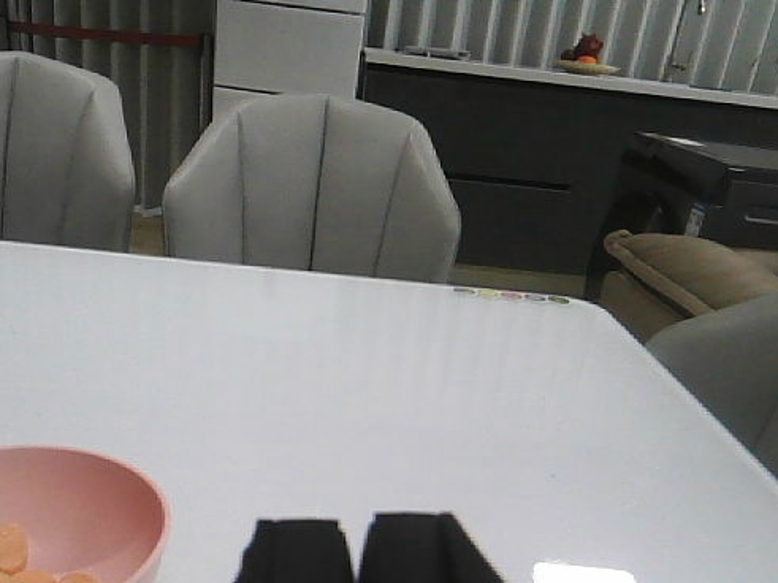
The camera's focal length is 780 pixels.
Question: You're trying to reach the bowl at (94,515). Move left or right?
Answer: left

Question: Tool tip moves 20 centimeters along its heading. Still short of the bowl at (94,515) afterwards? Reply YES or NO.
Answer: YES

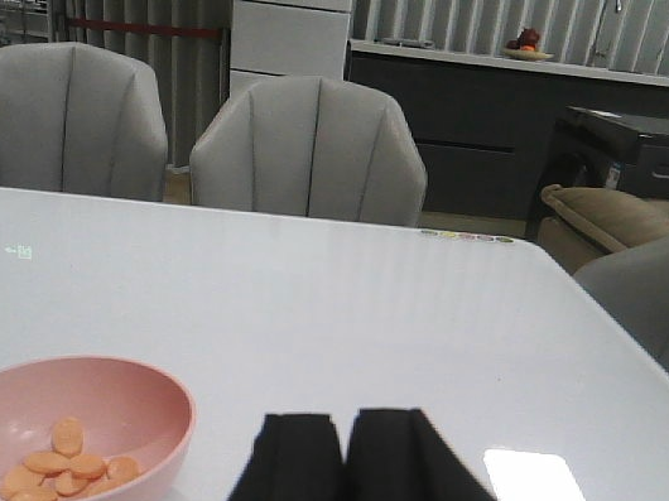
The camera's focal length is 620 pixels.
Question: You're trying to reach the pink bowl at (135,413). Move left or right?
Answer: left

Question: Tool tip moves 60 centimeters along its heading. Still short of the pink bowl afterwards? Reply YES or NO.
Answer: NO

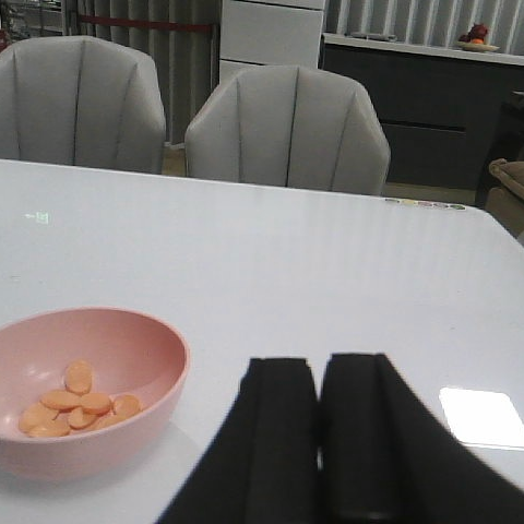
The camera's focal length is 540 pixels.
Question: You're trying to reach the bowl at (138,355). Move left or right?
Answer: left

Question: Tool tip moves 12 centimeters along its heading. Still short of the bowl at (138,355) afterwards? Reply YES or NO.
Answer: YES

